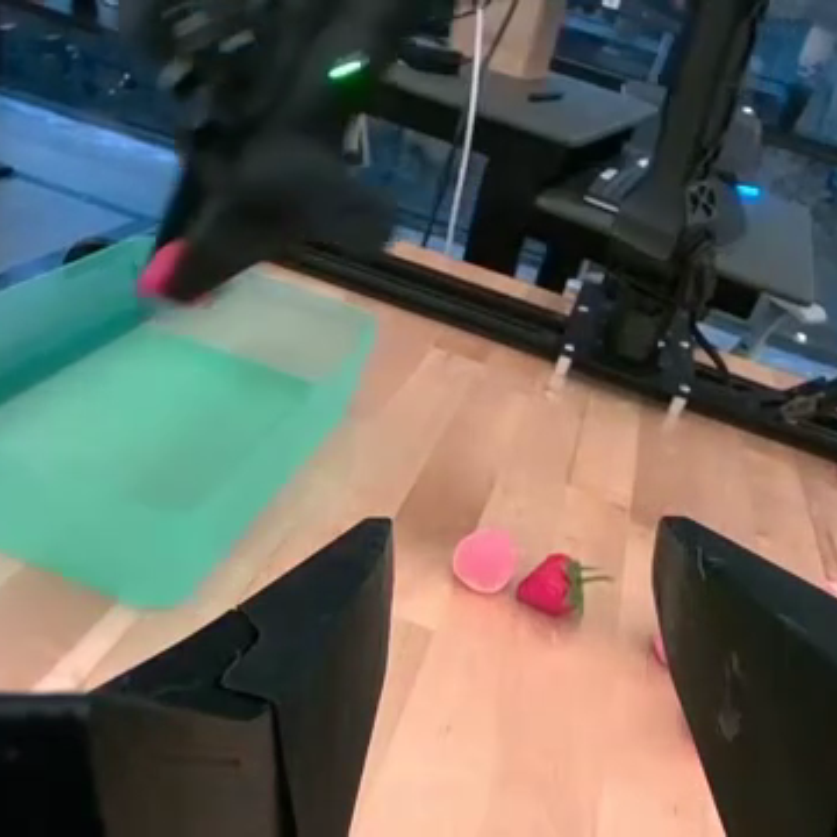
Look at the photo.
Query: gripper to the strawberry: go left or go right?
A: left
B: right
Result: B
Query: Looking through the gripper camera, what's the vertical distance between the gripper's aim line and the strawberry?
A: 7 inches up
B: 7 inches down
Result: B
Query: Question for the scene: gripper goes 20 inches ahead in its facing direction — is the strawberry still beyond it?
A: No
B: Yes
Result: A
